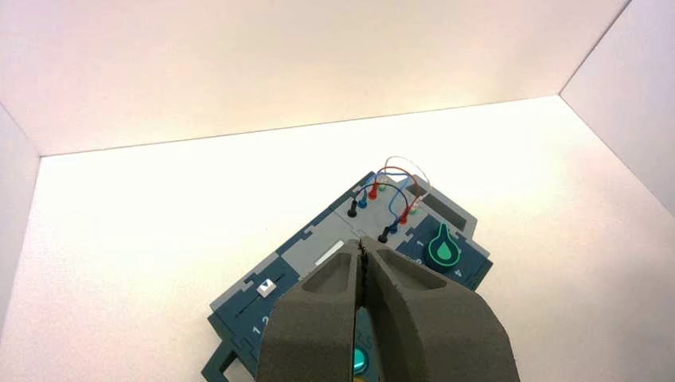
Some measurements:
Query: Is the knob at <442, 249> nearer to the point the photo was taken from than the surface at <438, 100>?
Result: Yes.
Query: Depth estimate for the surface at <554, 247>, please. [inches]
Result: The depth is 23.7 inches.
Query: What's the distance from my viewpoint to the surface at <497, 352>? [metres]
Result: The surface at <497, 352> sits about 0.069 metres away.
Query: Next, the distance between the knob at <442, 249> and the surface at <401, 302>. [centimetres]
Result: Around 39.0 centimetres.
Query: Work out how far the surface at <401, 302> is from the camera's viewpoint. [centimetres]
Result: About 8.2 centimetres from the camera.
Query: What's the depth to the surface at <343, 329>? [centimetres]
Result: Roughly 7.1 centimetres.
